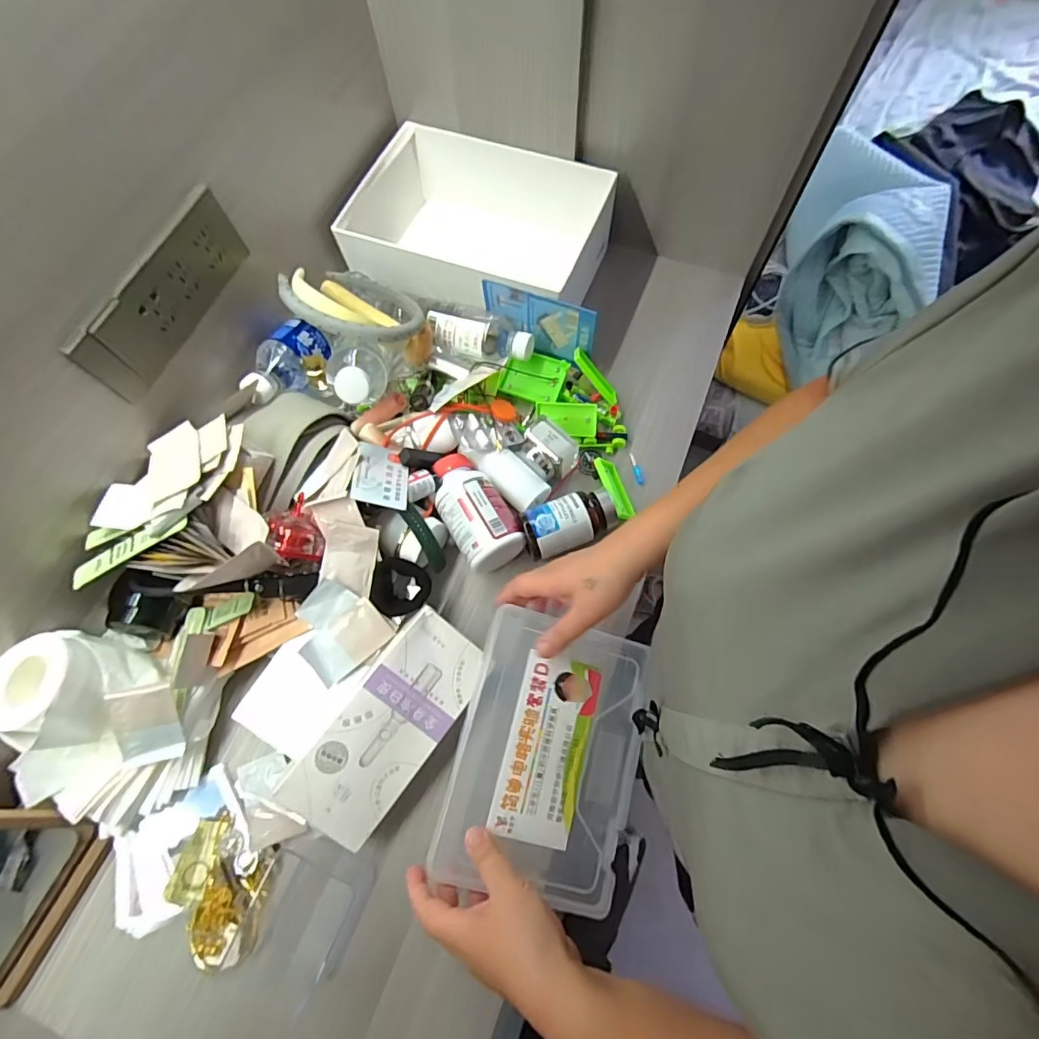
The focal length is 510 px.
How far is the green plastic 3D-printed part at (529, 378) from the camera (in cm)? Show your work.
Endpoints: (502, 369), (564, 386)
Real size ≈ 8.0 cm
Size in the image = √((564 − 502)² + (386 − 369)²) = 64 px
Depth = focal length × real size / size in the image = 510 × 8.0 / 64 = 63.8 cm
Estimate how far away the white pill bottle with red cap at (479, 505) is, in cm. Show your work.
Endpoints: (440, 457), (507, 563)
Real size ≈ 13.7 cm
Size in the image = √((507 − 440)² + (563 − 457)²) = 125 px
Depth = focal length × real size / size in the image = 510 × 13.7 / 125 = 55.9 cm
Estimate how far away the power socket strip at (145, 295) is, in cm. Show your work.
Endpoints: (228, 218), (95, 380)
Real size ≈ 19.1 cm
Size in the image = √((228 − 95)² + (380 − 218)²) = 210 px
Depth = focal length × real size / size in the image = 510 × 19.1 / 210 = 46.4 cm
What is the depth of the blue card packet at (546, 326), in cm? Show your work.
Endpoints: (484, 304), (594, 336)
Real size ≈ 13.8 cm
Size in the image = √((594 − 484)² + (336 − 304)²) = 115 px
Depth = focal length × real size / size in the image = 510 × 13.8 / 115 = 61.2 cm
